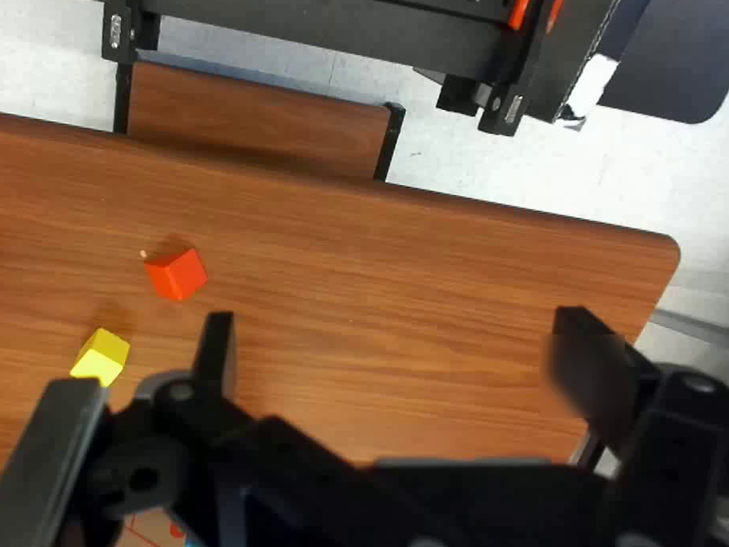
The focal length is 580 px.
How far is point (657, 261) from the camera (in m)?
0.436
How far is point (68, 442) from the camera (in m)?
0.098
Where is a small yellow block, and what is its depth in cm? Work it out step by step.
Position in the image: (103, 351)
Edges: (81, 349), (121, 369)
Apparent span = sqrt((121 - 81)^2 + (369 - 349)^2) = 45 px
Real span ≈ 3.1 cm
Distance = focal length * real span / apparent span = 580 * 3.1 / 45 = 40.0 cm
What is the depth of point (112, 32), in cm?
38.3
